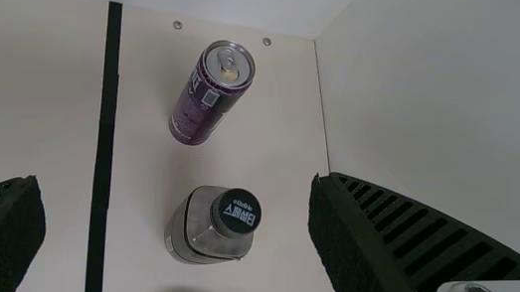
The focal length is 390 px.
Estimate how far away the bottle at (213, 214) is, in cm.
35.9
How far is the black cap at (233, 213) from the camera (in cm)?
32.6
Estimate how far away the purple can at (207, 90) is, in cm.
39.8
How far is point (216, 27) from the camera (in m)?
0.58
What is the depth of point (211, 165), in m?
0.51
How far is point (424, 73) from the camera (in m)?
0.42
